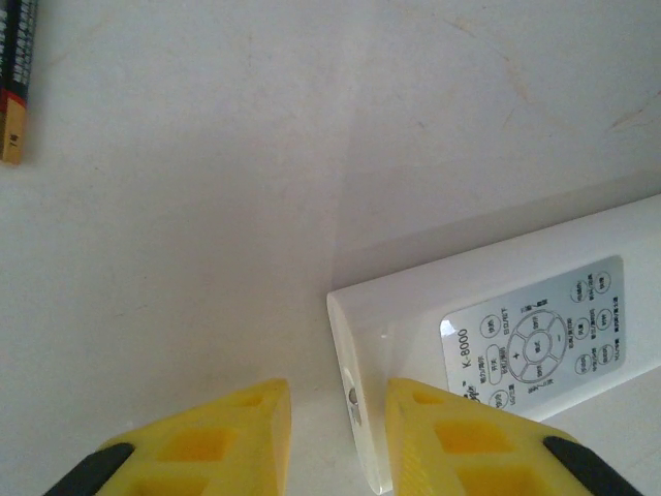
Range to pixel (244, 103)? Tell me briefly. From where the picture was taken, pixel (244, 103) is about 9.1 cm away.
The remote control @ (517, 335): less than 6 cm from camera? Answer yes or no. No.
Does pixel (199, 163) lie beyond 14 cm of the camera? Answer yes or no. No.
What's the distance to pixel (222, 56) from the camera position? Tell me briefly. Along the camera's viewing axis, pixel (222, 56) is 8.8 cm out.
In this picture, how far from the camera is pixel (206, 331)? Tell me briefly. The camera sees pixel (206, 331) at a depth of 9.7 cm.
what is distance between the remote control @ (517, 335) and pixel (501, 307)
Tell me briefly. The real-world distance between the remote control @ (517, 335) and pixel (501, 307) is approximately 1.0 cm.
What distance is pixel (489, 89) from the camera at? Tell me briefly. From where the picture was taken, pixel (489, 89) is about 11.0 cm away.
